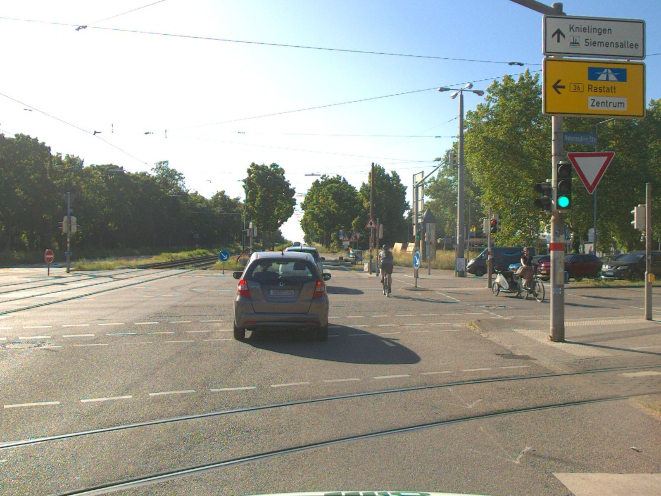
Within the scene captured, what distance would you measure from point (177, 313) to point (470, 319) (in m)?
7.34

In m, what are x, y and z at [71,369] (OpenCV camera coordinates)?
(-3.48, 1.56, 9.04)

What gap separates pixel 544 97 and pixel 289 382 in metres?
6.99

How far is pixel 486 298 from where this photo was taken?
23122 mm

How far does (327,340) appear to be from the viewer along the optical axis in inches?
447

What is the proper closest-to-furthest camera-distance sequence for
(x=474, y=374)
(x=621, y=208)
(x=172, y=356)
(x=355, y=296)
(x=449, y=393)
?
(x=449, y=393) < (x=474, y=374) < (x=172, y=356) < (x=355, y=296) < (x=621, y=208)

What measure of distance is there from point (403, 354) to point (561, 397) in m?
3.57

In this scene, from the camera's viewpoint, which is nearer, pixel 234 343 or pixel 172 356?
pixel 172 356

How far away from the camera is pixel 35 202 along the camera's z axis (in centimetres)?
6669

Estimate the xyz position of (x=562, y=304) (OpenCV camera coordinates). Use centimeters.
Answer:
(747, 172, 2135)

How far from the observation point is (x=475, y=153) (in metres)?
59.3

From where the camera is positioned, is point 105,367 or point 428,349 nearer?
point 105,367

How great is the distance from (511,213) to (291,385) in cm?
5472

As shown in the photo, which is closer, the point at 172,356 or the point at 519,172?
the point at 172,356

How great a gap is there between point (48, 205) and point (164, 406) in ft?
219

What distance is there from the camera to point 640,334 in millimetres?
13591

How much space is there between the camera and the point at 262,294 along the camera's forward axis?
1098 cm

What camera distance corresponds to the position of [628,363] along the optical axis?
996 centimetres

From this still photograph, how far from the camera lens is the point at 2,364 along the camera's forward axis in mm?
9388

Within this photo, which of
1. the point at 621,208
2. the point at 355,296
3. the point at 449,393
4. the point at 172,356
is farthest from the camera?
the point at 621,208

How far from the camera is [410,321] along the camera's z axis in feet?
51.5

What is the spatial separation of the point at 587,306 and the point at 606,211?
40.6 meters

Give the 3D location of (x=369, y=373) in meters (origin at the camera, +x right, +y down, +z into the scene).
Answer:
(0.53, 1.60, 8.92)
